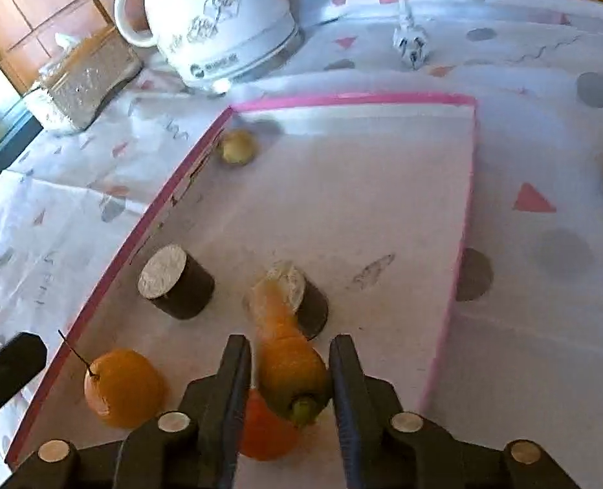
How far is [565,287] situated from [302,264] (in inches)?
5.34

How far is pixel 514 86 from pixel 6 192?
658 millimetres

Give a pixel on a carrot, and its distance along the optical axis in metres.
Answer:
(288,365), 0.104 metres

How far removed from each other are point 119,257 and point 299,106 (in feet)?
0.523

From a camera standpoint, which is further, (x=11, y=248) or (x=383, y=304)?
(x=11, y=248)

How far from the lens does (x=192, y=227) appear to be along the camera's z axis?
0.261m

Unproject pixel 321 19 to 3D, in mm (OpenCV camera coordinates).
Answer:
(26, -262, 411)

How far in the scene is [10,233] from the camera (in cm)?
39.4

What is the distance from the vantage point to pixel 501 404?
0.139 m

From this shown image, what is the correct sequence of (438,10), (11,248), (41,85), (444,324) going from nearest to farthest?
(444,324), (438,10), (11,248), (41,85)

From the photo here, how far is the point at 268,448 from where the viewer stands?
13.9cm

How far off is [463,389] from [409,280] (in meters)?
0.059

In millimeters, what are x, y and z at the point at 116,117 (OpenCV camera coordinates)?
(-243, -167, 466)

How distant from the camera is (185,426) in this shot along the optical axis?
75 mm

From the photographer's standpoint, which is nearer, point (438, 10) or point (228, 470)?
point (228, 470)

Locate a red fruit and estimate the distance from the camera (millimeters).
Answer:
(263,426), 140 millimeters

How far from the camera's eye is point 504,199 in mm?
198

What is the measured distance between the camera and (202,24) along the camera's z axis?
330mm

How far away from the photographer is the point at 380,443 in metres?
0.075
